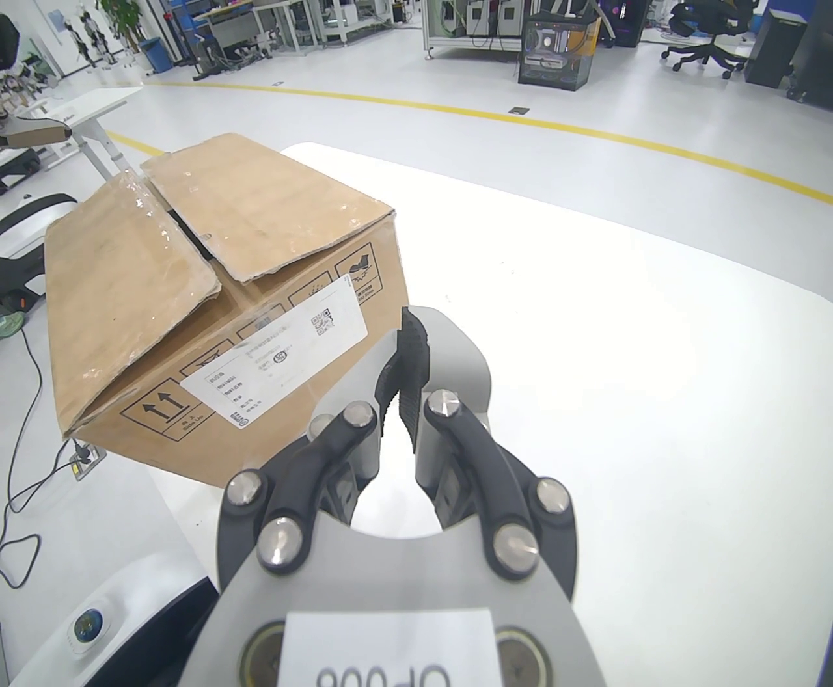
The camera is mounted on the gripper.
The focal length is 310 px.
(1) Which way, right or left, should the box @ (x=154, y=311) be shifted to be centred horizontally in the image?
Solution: right
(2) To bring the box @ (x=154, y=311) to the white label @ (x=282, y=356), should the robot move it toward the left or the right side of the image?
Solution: right
